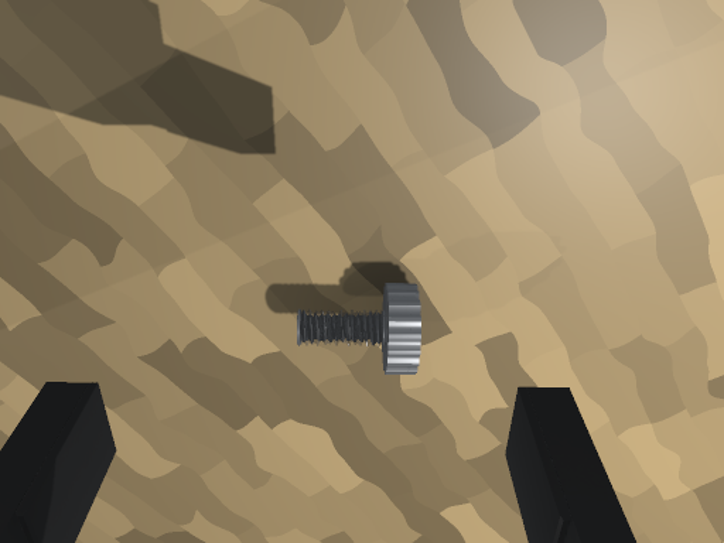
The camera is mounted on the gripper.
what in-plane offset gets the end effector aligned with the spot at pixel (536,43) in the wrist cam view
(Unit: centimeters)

Right 7.4 centimeters; up 5.7 centimeters.

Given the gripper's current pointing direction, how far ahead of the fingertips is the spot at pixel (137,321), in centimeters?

12.5 centimeters.

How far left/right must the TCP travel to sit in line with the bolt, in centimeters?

Right 1.7 centimeters.

